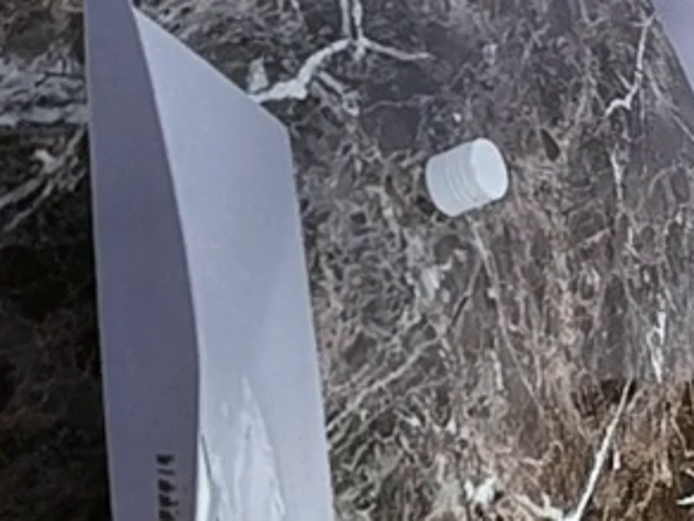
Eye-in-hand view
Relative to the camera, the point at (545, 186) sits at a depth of 375 millimetres.
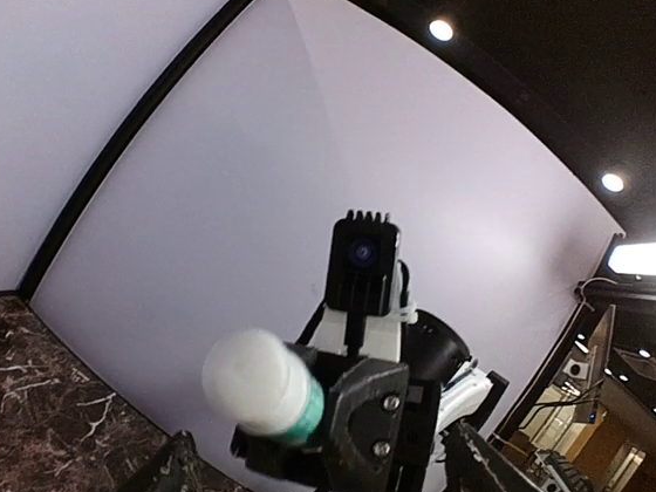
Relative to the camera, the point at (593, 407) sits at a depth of 577 millimetres.
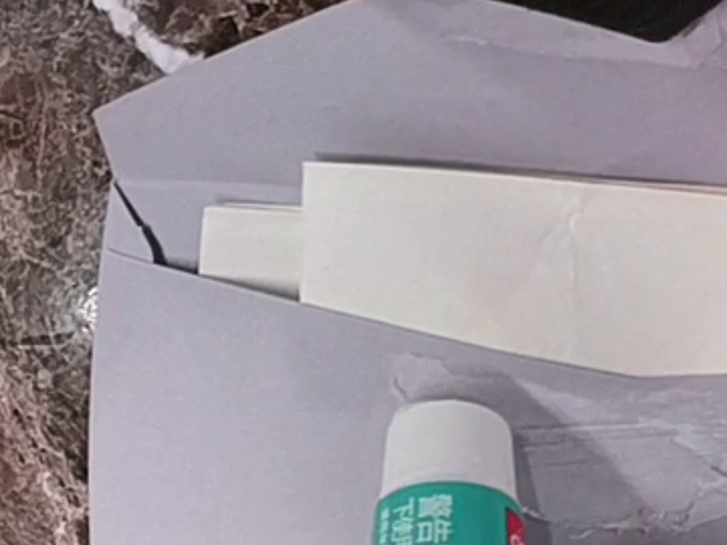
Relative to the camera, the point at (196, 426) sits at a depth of 135 millimetres.
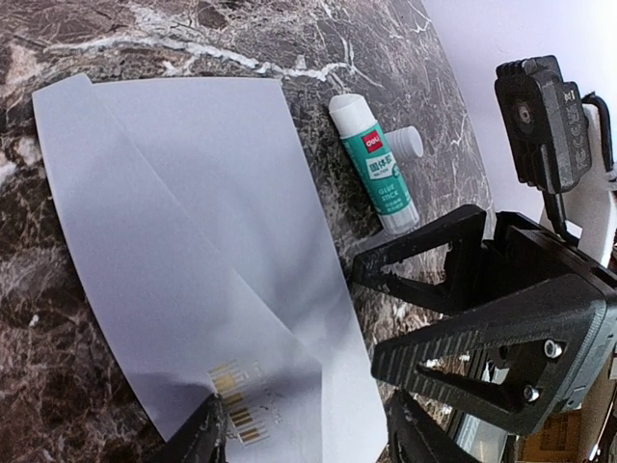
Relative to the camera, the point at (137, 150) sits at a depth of 92 millimetres.
